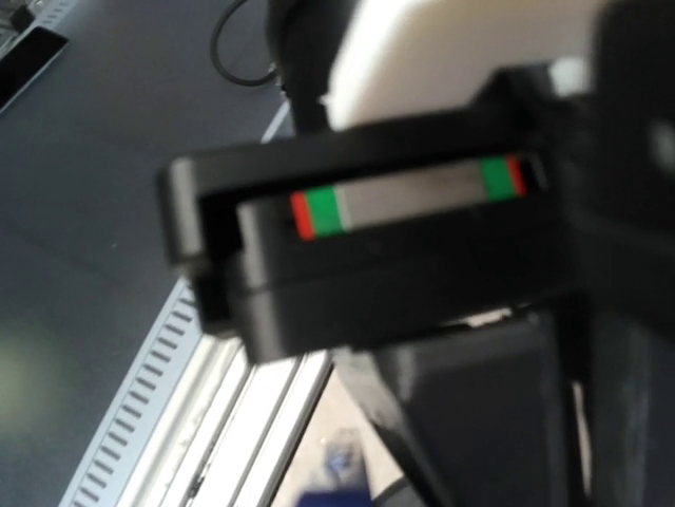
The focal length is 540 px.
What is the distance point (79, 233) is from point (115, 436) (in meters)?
0.175

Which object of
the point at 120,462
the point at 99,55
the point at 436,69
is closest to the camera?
the point at 436,69

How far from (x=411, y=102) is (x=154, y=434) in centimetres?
34.5

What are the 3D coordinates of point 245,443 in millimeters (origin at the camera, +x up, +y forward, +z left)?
(-124, 339, 57)

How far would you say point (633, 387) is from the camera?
0.211 ft

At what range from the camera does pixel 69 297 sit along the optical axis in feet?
1.322

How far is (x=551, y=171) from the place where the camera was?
0.065m

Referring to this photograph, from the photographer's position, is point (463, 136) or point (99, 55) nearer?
point (463, 136)

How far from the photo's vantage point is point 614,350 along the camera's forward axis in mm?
65

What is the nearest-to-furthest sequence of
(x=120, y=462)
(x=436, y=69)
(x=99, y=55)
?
1. (x=436, y=69)
2. (x=120, y=462)
3. (x=99, y=55)

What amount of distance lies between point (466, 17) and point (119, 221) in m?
0.426

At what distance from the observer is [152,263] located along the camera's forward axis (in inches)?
15.99

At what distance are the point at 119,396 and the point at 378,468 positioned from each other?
0.187 metres

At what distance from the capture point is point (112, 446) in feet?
1.138

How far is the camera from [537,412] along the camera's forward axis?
0.061 metres

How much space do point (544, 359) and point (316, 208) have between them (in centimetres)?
3.2

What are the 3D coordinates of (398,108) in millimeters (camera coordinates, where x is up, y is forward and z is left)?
(17, 63, -8)

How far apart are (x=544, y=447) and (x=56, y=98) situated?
1.880 feet

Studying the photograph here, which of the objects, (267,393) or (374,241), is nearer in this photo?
(374,241)

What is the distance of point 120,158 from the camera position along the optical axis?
18.01 inches

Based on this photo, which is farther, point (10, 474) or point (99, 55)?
point (99, 55)

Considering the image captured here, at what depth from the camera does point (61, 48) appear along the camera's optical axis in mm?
539

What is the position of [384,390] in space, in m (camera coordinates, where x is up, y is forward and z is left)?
(-0.016, 0.061, -0.006)
